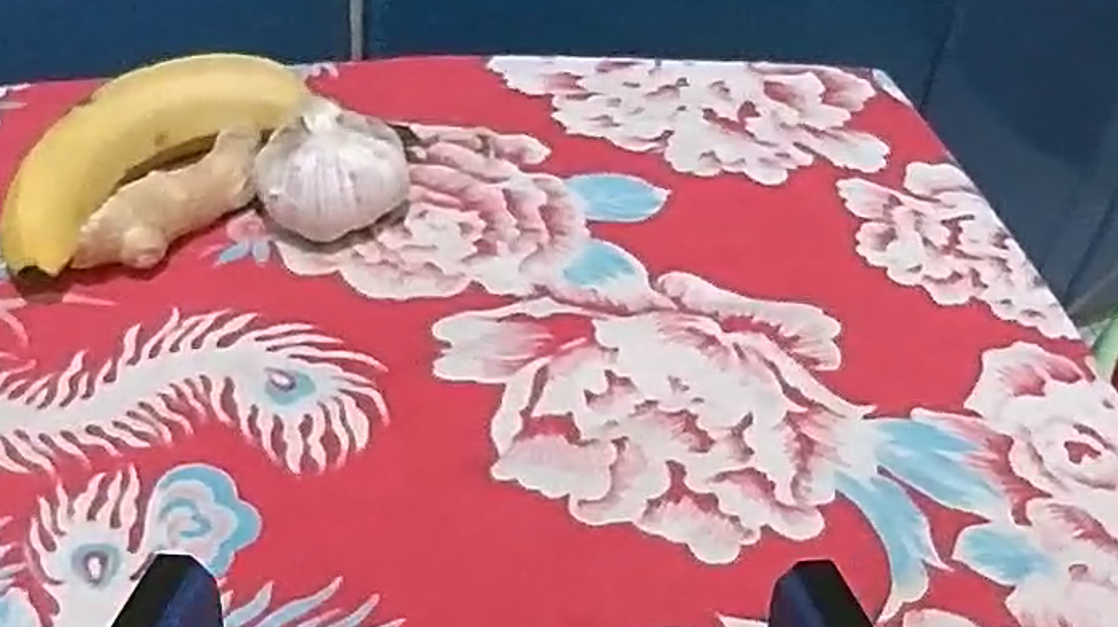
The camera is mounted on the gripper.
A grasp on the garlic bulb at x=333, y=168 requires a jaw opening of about 54 mm.
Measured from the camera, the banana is 363 mm away.
